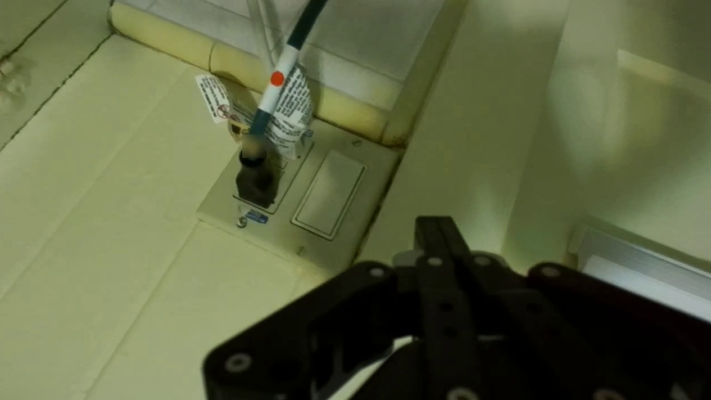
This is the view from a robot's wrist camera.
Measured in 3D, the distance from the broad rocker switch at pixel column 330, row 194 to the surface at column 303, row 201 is 2 centimeters.
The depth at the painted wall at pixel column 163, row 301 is 27 centimeters.
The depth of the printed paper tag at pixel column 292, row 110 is 25 centimeters.
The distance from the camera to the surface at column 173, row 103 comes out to 33 centimeters.
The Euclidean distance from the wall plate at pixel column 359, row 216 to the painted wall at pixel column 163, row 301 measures 14 centimeters.
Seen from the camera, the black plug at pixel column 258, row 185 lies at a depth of 27 centimeters.
